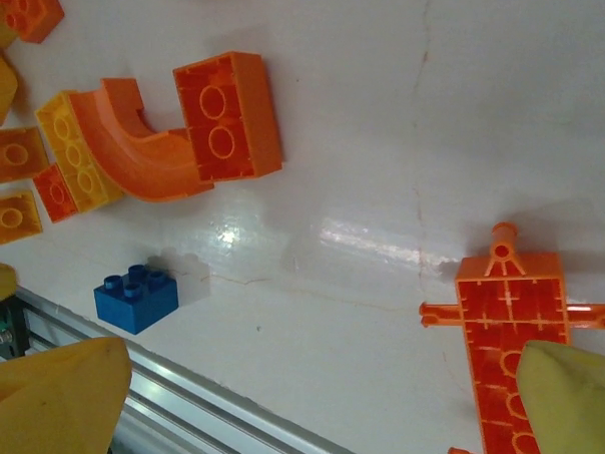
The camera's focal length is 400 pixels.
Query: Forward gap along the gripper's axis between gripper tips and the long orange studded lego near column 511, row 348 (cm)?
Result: Roughly 2.8 centimetres
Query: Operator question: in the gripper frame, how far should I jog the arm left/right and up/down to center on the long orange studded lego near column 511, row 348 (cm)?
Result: Right 6.2 centimetres / down 2.4 centimetres
